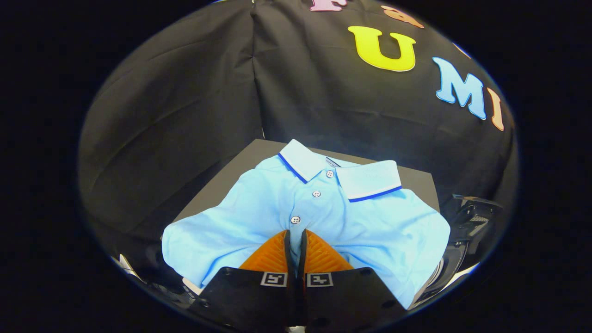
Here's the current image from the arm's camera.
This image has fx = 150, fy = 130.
Tell me which of the light blue polo shirt seen at (259, 217) and the dark grey board seen at (240, 162) sits nearer to the lens.
light blue polo shirt

Based on this photo, what's the distance between the light blue polo shirt seen at (259, 217) and the dark grey board seen at (240, 162), in centimetres? Leave out the unit.
16.5

How far is the point at (237, 131) from me, looking through this camera, in centimetres? Leave out the unit.
64.6

What's the extra depth of the point at (332, 67) beyond the point at (305, 178), in centimetres? Leave out the unit.
27.5

Is the point at (396, 227) further away from the camera than the point at (351, 126)?
No.

The point at (221, 118) — depth, in centimetres? Leave out the unit.
56.1

Estimate how far from the lens the point at (254, 84) is. (in centimetres) Leave out the unit.
57.2

